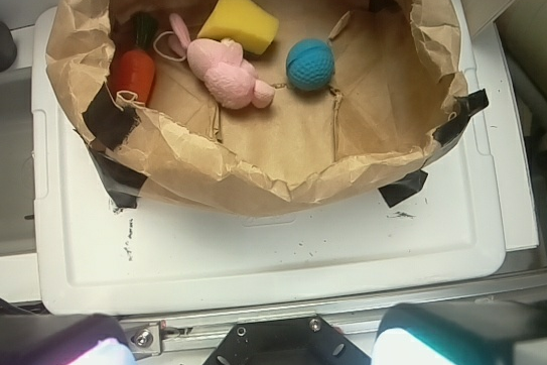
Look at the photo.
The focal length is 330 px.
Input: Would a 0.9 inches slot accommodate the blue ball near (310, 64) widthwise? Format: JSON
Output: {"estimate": false}
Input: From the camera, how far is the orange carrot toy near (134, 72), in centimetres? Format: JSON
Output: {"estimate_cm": 27.3}
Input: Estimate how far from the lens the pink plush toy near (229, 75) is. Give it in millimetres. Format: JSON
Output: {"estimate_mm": 254}
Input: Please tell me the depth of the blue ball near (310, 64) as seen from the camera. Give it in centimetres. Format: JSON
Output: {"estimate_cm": 25.8}
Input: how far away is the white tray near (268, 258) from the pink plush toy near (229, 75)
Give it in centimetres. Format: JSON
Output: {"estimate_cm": 15.1}
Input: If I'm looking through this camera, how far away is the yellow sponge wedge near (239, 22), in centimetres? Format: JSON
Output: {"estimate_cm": 25.9}
